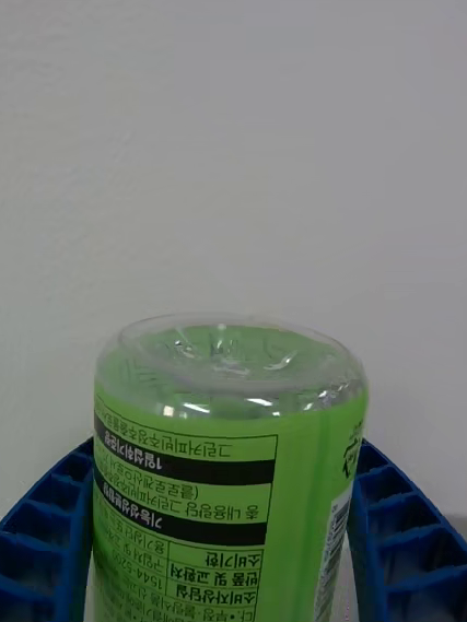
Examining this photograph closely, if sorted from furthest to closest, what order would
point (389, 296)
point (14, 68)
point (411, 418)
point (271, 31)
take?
point (411, 418) > point (389, 296) > point (271, 31) > point (14, 68)

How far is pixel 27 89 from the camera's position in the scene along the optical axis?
17.1 cm

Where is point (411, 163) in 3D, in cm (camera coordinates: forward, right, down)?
(27.0, 11.2, -9.3)

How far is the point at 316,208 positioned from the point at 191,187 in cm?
7.9

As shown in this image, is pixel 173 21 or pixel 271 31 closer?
pixel 173 21

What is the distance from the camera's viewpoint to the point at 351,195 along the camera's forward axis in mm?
260

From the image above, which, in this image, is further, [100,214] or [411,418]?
[411,418]

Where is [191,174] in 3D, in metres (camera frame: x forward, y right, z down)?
(0.215, -0.021, -0.069)

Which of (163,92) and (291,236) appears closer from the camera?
(163,92)

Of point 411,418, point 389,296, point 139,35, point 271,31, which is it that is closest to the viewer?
point 139,35

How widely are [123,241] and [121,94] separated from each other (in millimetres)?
65

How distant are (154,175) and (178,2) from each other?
78 mm

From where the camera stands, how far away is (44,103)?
0.573 ft

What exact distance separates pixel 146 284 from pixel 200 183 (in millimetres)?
59

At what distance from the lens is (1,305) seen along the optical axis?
0.184 meters

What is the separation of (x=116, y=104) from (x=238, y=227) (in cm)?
8.6

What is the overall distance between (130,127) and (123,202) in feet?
0.112

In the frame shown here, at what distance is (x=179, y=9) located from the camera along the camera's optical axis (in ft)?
0.637

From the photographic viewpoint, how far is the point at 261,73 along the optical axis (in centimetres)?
22.0

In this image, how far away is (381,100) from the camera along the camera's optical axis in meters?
0.250

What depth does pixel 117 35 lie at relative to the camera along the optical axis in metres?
0.184

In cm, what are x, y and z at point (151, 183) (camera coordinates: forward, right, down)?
(20.5, -3.9, -6.1)

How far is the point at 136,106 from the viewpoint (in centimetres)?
19.4
